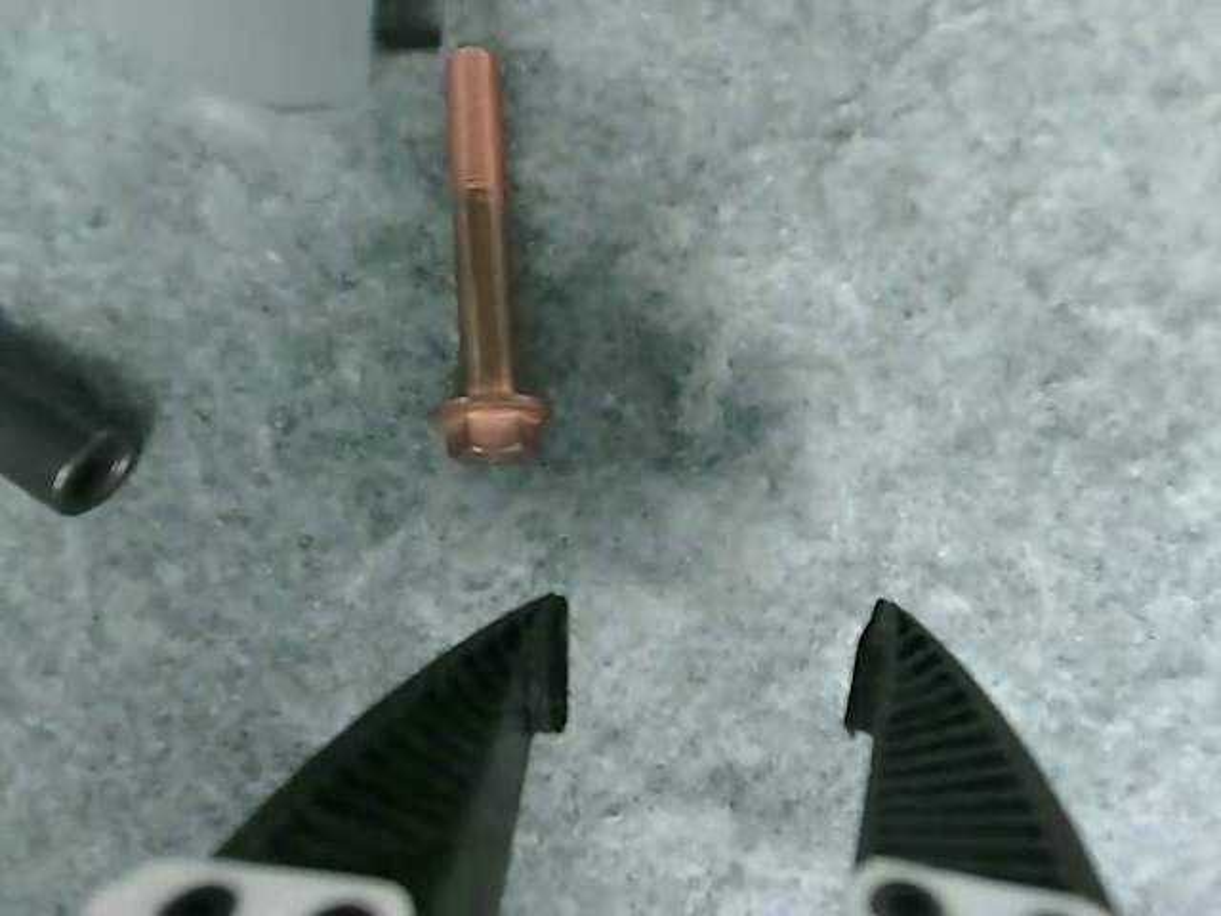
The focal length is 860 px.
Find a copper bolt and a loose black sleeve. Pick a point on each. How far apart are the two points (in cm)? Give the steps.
Copper bolt: at (481, 268), depth ≈ 14.7 cm
Loose black sleeve: at (62, 445), depth ≈ 13.2 cm
Gap in the image plane ≈ 6.8 cm
Depth gap = 14.7 - 13.2 = 1.5 cm
Total distance = √(gap in the image plane² + depth gap²) = √(6.8² + 1.5²) = 7.0 cm
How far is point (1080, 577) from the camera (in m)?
0.162
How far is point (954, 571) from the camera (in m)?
0.160
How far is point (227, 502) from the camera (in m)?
0.149
